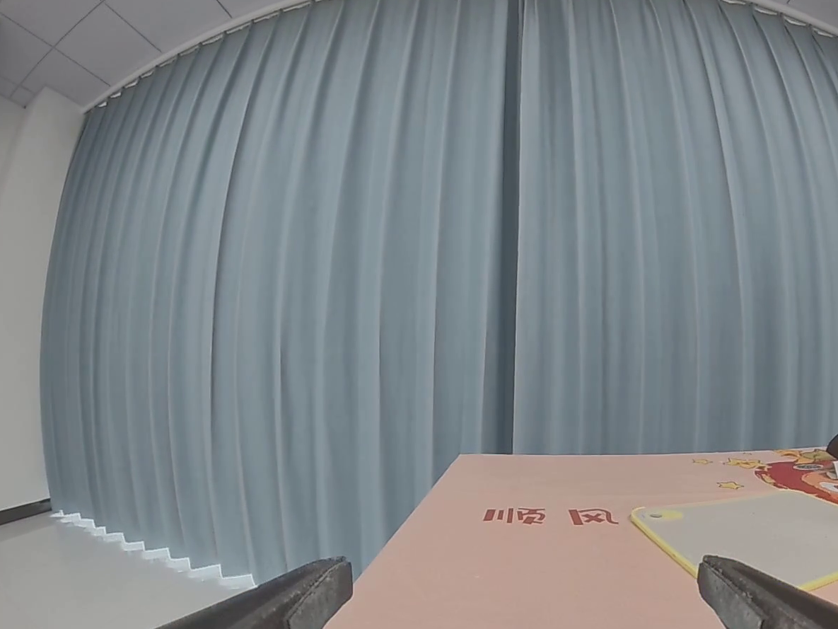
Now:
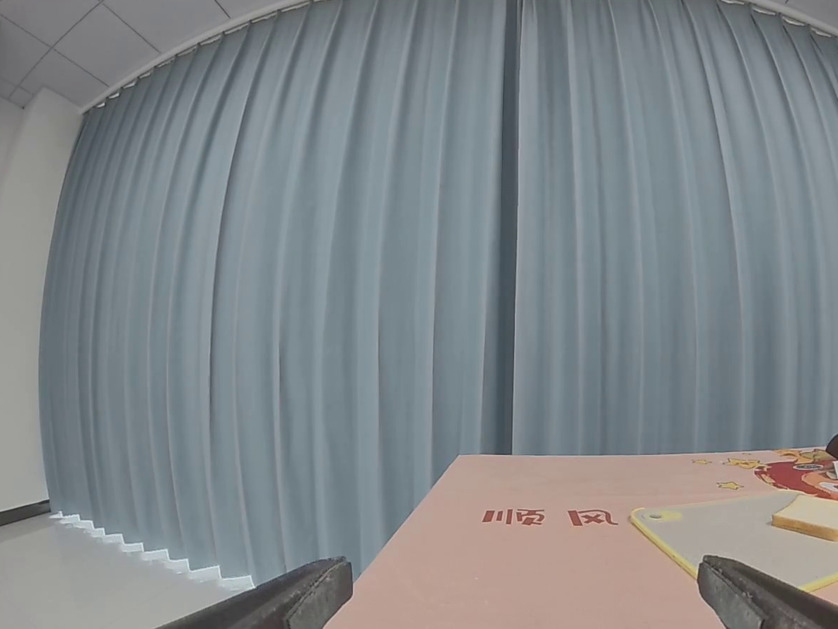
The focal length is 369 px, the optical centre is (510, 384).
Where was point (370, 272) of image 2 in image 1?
[371, 272]
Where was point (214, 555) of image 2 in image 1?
[215, 553]
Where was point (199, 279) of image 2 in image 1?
[200, 279]
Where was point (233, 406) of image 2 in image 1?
[234, 405]
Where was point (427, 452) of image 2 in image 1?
[428, 451]
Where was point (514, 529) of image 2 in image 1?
[515, 528]
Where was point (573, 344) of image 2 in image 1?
[574, 343]
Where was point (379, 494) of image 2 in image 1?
[380, 493]
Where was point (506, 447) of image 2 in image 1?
[507, 446]
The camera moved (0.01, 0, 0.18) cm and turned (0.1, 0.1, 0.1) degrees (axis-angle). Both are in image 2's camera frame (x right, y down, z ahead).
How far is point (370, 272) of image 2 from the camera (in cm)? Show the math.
In image 1: (371, 272)
Lens distortion: too large to triangulate
Estimated depth ≈ 120.8 cm
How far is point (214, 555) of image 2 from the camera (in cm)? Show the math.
In image 1: (215, 553)
Lens distortion: too large to triangulate
Estimated depth ≈ 123.7 cm
